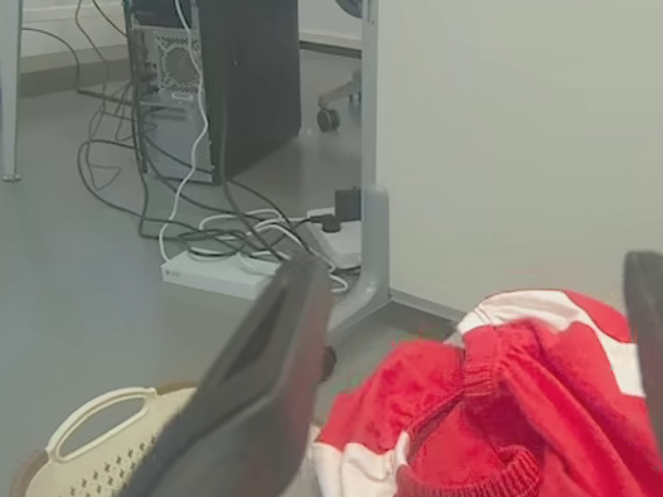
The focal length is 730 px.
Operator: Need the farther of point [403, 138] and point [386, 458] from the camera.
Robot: point [403, 138]
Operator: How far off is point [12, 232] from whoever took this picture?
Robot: 163.4cm
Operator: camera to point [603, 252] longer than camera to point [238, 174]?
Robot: no
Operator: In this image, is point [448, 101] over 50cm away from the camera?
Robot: yes
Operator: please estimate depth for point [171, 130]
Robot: 176.9cm
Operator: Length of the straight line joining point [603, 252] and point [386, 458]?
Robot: 63.6cm
